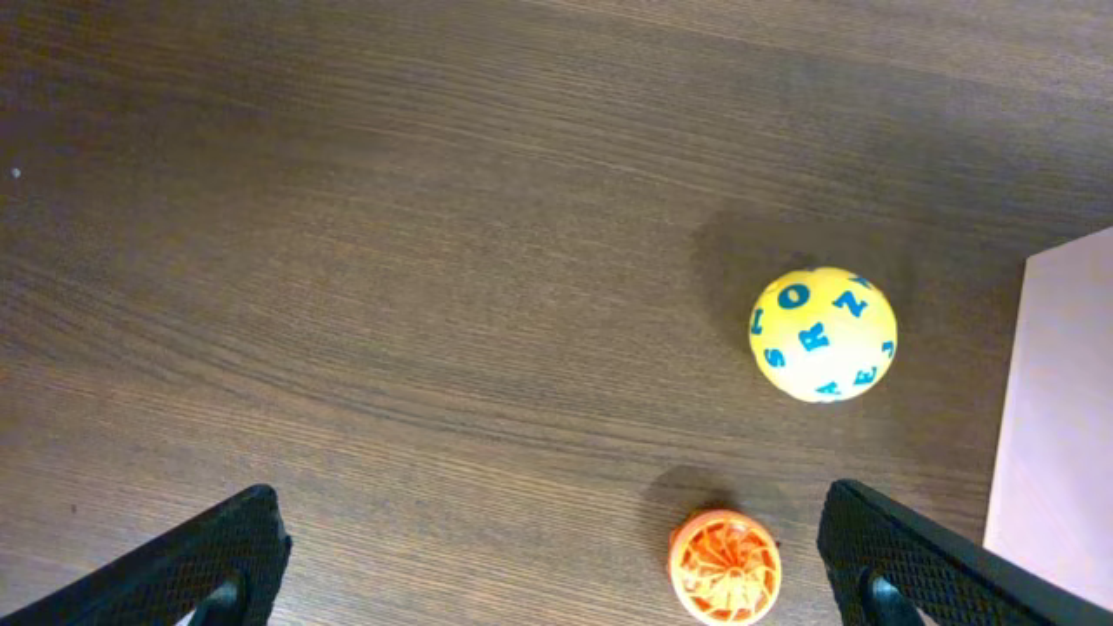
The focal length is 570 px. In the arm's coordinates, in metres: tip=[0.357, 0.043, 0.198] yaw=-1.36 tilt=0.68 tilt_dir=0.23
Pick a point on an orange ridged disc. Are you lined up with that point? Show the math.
Orange ridged disc: at (724, 557)
Where the gripper would land if lowered straight down: (562, 465)
Offset right in the picture: about 0.076 m
Offset up in the picture: about -0.041 m
Picture right, in the arm's axes = (cos(yaw), sin(yaw)) = (cos(-1.36), sin(-1.36)) = (0.209, -0.978)
Picture up, in the arm's axes = (-sin(yaw), cos(yaw)) = (0.978, 0.209)
Move = offset right * picture right + offset up * picture up = 0.076 * (0.209, -0.978) + (-0.041) * (0.978, 0.209) = (-0.024, -0.083) m
New position = tip + move = (0.357, 0.043) + (-0.024, -0.083) = (0.333, -0.040) m
Distance to move = sqrt((-0.024)^2 + (-0.083)^2) = 0.086 m
Lined up (within 0.02 m)? 0.086 >= 0.02, so no
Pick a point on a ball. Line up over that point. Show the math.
Ball: at (821, 319)
Where the gripper would land if lowered straight down: (562, 465)
Offset right in the picture: about 0.114 m
Offset up in the picture: about 0.067 m
Picture right, in the arm's axes = (cos(yaw), sin(yaw)) = (cos(-1.36), sin(-1.36)) = (0.209, -0.978)
Picture up, in the arm's axes = (-sin(yaw), cos(yaw)) = (0.978, 0.209)
Move = offset right * picture right + offset up * picture up = 0.114 * (0.209, -0.978) + 0.067 * (0.978, 0.209) = (0.089, -0.097) m
New position = tip + move = (0.357, 0.043) + (0.089, -0.097) = (0.446, -0.054) m
Distance to move = sqrt(0.089^2 + (-0.097)^2) = 0.132 m
Lined up before moving (within 0.02 m)? 0.132 >= 0.02, so no
